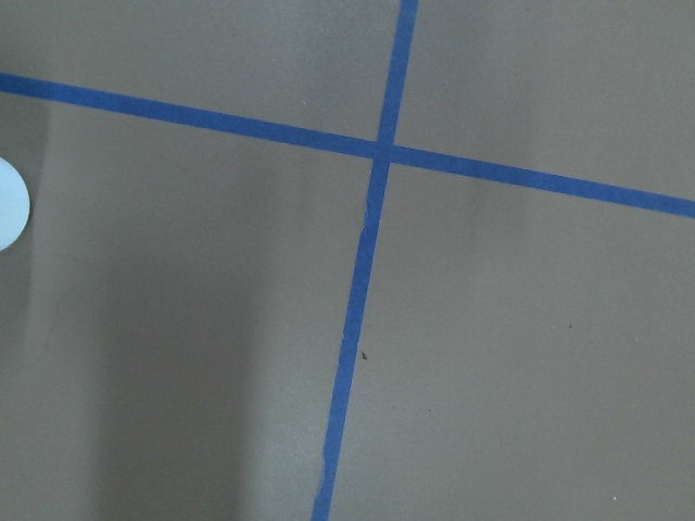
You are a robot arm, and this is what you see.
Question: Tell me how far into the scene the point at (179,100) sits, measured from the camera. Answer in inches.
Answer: Approx. 11.3 inches

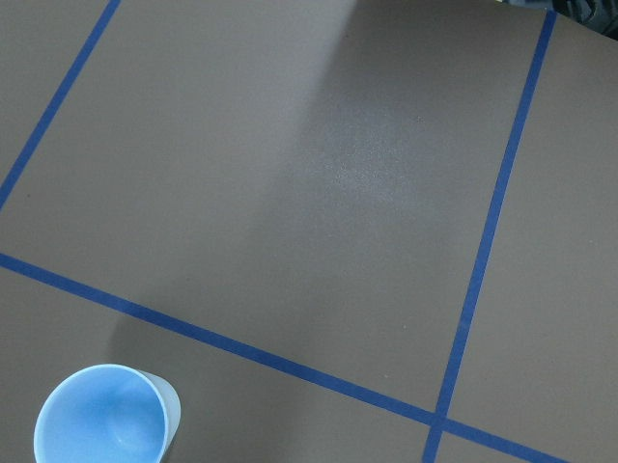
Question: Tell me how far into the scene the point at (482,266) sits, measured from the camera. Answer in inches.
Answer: Approx. 15.0 inches

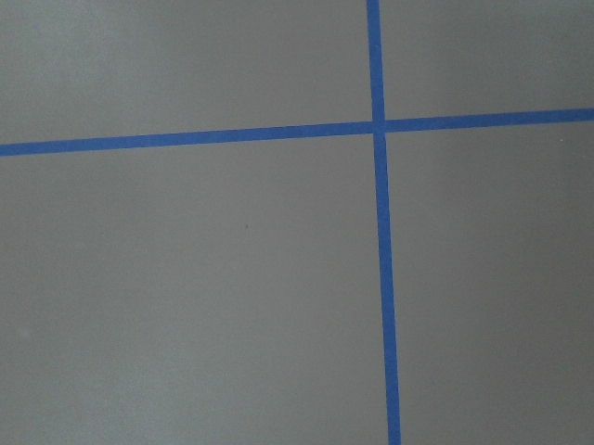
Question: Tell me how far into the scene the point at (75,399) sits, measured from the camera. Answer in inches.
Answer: Approx. 14.4 inches

